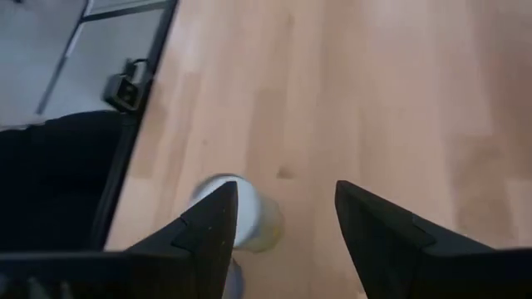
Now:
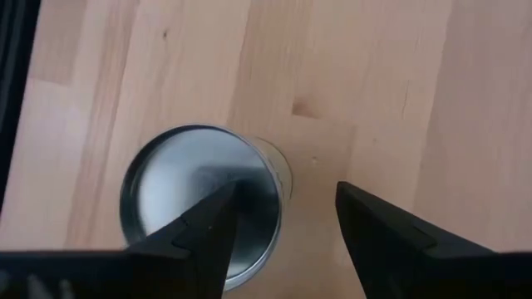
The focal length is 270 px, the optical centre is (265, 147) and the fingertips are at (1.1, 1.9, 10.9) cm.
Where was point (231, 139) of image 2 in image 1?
[242, 181]
